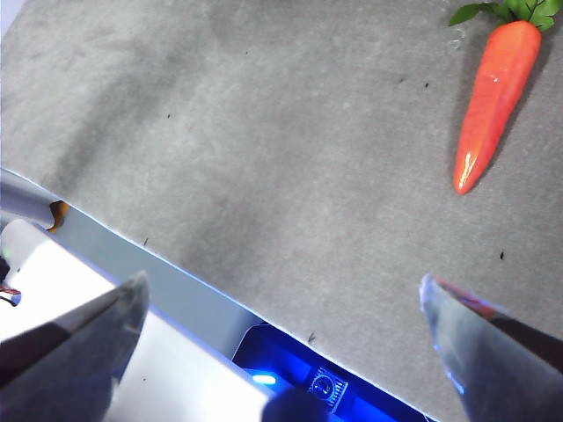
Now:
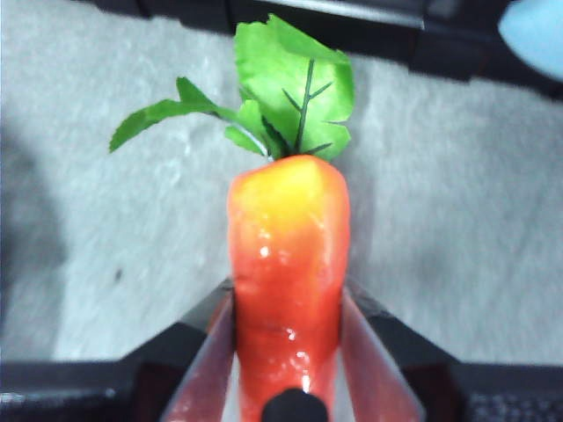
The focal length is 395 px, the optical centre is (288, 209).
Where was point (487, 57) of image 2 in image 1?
out of view
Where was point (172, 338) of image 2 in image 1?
on the gripper
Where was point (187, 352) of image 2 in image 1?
on the gripper
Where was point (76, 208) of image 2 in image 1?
[409, 60]
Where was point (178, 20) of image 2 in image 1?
out of view
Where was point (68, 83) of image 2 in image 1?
[407, 12]
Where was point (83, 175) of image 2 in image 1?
[412, 47]
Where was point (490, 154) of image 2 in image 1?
out of view
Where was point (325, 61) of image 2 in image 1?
out of view
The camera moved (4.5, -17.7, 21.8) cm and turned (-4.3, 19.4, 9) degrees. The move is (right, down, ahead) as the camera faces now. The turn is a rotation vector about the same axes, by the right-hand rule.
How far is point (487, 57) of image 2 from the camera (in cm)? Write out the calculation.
In image 1: out of view, so can't triangulate
Estimated depth ≈ 13.8 cm
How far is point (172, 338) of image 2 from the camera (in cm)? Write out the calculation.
In image 1: it moves with the camera, so can't triangulate
Estimated depth ≈ 9.6 cm
